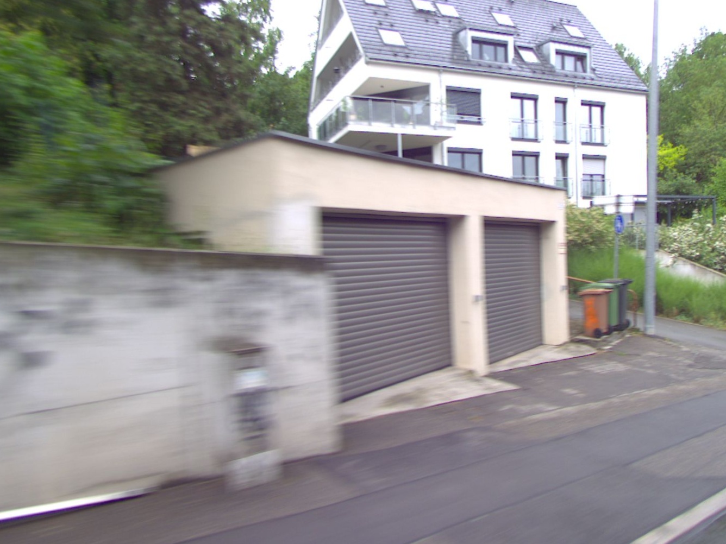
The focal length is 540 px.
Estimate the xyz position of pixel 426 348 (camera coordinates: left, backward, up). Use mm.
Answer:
(-864, -7190, -991)

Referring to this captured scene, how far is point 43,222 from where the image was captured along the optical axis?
16.6 ft

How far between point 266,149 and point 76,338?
2.42m

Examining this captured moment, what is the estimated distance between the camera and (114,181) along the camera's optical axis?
6313 millimetres

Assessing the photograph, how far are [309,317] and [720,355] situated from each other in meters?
9.17

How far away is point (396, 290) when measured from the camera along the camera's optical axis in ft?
21.9

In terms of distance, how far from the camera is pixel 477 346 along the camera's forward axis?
301 inches

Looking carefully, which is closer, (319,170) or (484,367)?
(319,170)

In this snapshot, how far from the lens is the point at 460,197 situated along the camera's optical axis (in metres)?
7.36

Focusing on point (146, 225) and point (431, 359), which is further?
point (431, 359)

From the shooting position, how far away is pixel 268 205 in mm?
5173

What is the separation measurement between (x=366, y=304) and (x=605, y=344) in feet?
19.8

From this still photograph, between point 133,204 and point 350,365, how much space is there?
3060 millimetres

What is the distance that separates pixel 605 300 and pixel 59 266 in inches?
372

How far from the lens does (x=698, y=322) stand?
13.2 metres

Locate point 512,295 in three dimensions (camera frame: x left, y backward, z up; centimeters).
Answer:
(-257, -908, -39)

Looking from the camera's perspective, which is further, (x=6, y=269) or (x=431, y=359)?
(x=431, y=359)

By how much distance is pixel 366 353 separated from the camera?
20.7 ft

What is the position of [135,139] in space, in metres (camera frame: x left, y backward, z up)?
(2.57, -6.39, 1.45)

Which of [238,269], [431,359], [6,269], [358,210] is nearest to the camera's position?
[6,269]

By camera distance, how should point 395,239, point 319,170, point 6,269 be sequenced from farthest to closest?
point 395,239, point 319,170, point 6,269

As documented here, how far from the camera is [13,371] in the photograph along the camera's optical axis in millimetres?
3223

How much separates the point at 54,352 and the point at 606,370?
749 centimetres
